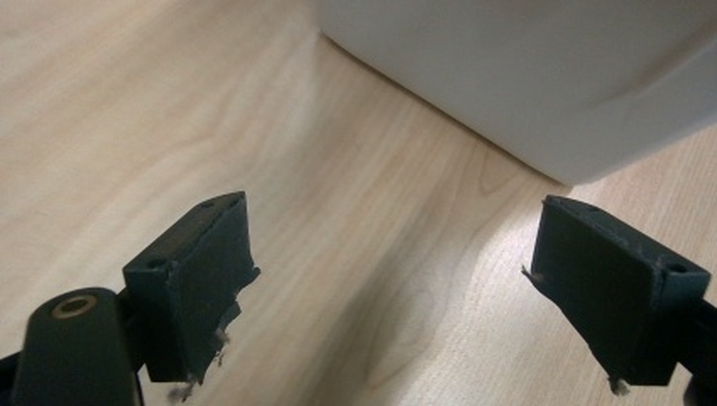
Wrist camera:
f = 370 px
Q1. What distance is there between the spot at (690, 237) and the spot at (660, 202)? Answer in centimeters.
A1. 2.1 centimeters

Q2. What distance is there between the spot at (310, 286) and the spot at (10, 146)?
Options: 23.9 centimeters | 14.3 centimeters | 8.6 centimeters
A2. 14.3 centimeters

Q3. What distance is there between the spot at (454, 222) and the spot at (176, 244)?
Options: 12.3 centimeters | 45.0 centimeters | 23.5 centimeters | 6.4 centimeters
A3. 12.3 centimeters

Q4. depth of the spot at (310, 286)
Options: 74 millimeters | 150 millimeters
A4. 150 millimeters

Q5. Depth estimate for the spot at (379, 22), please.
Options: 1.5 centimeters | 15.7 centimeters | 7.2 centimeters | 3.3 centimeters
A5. 15.7 centimeters

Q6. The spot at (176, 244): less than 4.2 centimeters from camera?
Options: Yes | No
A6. No

